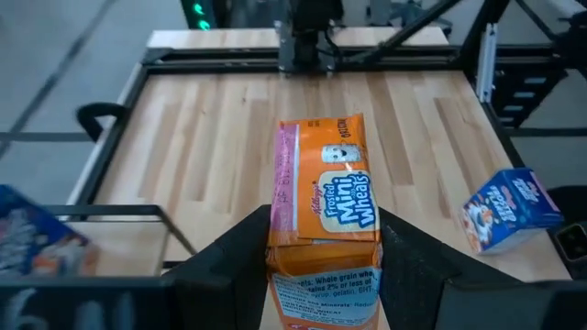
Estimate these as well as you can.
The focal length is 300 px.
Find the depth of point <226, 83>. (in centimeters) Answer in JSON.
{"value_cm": 66.9}

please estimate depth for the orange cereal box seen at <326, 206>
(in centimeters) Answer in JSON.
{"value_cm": 9.2}

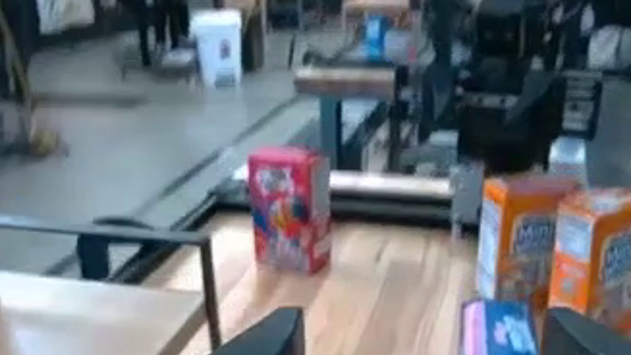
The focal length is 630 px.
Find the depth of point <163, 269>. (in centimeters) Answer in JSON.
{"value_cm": 68.7}

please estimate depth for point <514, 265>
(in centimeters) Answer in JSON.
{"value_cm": 55.5}

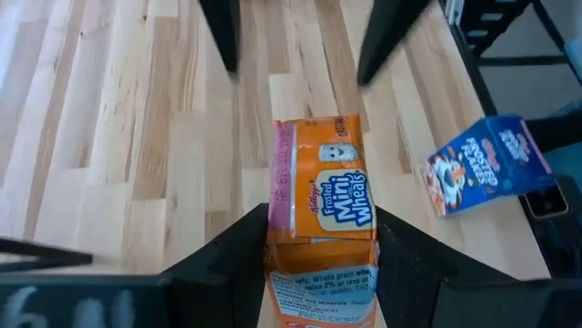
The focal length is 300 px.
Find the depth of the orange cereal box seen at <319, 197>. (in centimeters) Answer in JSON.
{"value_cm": 9.4}

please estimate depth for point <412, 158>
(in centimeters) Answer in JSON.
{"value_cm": 39.6}

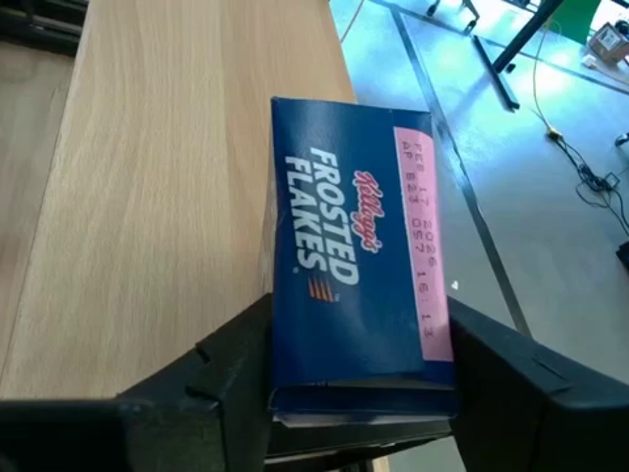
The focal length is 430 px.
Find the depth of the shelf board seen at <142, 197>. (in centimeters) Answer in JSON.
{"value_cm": 22.1}

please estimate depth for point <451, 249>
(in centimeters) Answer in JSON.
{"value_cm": 184.5}

